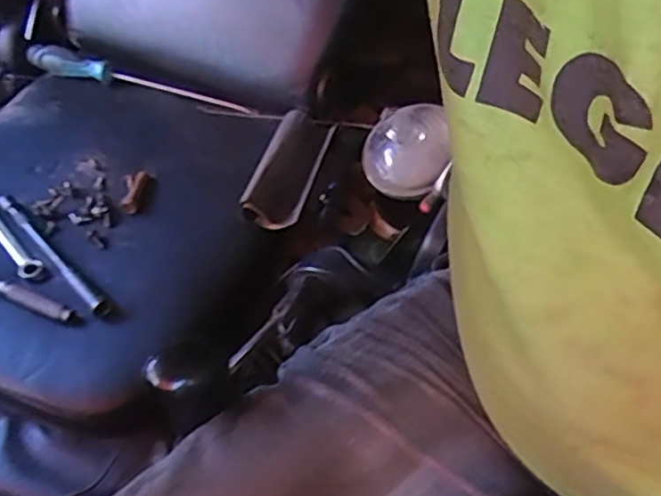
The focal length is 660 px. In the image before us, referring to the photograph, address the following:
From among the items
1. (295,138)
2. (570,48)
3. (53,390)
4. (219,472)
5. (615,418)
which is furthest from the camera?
(295,138)

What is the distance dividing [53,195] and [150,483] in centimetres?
44.7

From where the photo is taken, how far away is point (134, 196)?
71.4cm

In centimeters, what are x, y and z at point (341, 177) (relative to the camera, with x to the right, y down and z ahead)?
(1.2, -7.9, 74.5)

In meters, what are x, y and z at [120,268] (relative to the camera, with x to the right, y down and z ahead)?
(-0.209, 0.020, 0.658)

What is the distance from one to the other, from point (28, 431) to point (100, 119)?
367mm

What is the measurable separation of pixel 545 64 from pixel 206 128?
1.939 feet

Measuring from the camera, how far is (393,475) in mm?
374

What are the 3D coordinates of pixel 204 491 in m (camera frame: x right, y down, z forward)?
(-0.069, 0.132, 0.359)

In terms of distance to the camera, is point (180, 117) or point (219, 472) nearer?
point (219, 472)

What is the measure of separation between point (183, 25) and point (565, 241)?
631 millimetres

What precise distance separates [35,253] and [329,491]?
1.475 feet

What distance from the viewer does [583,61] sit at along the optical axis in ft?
0.724

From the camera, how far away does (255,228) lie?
69.9 centimetres

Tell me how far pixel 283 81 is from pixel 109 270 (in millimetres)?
288

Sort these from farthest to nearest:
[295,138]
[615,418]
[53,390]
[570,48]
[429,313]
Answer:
1. [295,138]
2. [53,390]
3. [429,313]
4. [615,418]
5. [570,48]

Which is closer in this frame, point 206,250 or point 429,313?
point 429,313

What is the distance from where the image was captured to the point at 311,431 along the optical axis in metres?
0.379

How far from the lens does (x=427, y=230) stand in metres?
0.654

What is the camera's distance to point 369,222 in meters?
0.743

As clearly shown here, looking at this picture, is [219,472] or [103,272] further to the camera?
[103,272]

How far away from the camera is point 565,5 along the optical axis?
0.702ft

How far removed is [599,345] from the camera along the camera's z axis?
0.870 feet
